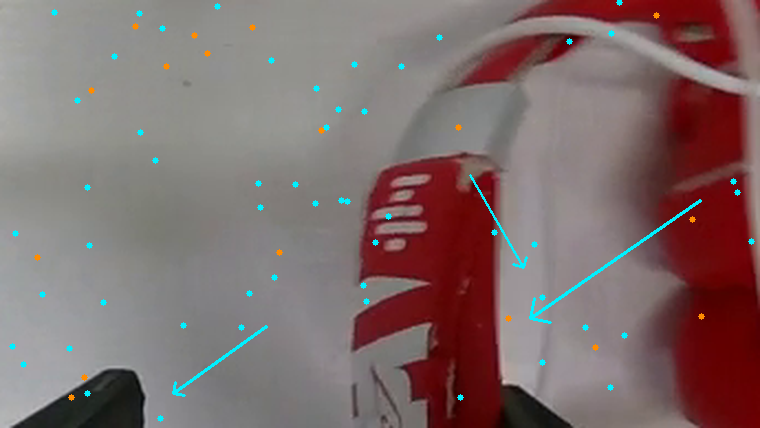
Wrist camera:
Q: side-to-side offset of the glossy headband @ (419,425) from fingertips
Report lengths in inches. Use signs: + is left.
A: -0.7
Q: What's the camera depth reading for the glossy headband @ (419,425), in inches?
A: 5.1
